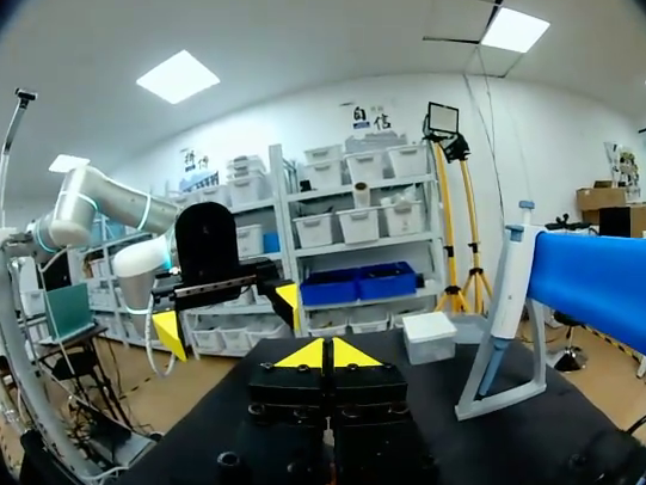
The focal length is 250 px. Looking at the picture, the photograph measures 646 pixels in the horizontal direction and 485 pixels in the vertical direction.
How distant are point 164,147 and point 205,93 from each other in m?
1.139

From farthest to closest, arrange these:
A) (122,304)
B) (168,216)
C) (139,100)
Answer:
1. (122,304)
2. (139,100)
3. (168,216)

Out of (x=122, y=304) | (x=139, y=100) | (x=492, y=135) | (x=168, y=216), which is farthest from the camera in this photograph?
(x=122, y=304)

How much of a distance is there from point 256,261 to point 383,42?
2.308 m

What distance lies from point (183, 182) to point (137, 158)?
1.147 metres

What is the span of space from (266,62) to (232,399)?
2.375 meters

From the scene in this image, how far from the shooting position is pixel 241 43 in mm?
1453

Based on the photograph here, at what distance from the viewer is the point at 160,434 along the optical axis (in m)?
0.986

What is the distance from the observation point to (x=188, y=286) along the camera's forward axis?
22.4 cm

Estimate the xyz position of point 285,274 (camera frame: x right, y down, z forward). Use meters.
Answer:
(-0.283, 0.240, 1.902)

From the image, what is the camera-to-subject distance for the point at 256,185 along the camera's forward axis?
2.011m

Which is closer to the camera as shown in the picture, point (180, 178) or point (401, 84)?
point (401, 84)

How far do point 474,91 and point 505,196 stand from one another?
1.204m

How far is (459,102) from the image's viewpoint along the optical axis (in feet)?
6.758

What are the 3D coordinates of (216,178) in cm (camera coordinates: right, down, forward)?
(-116.9, -70.6, 254.1)

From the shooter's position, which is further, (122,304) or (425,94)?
(122,304)

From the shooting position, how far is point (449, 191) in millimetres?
2101

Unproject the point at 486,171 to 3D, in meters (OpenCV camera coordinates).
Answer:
(1.612, -0.719, 2.047)

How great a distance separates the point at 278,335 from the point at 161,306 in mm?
1933

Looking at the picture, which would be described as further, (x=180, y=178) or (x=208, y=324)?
(x=180, y=178)

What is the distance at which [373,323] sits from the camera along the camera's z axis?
185.2cm

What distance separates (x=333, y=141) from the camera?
2.313 m

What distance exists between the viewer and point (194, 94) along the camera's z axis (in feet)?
6.501
